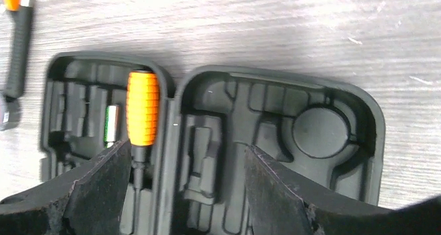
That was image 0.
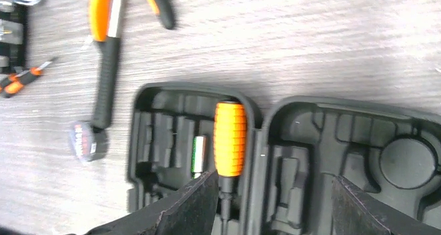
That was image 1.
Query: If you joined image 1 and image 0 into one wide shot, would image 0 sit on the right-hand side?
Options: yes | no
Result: yes
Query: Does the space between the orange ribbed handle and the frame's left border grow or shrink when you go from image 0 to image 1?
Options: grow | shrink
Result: grow
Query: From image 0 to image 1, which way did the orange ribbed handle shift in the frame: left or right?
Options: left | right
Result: right
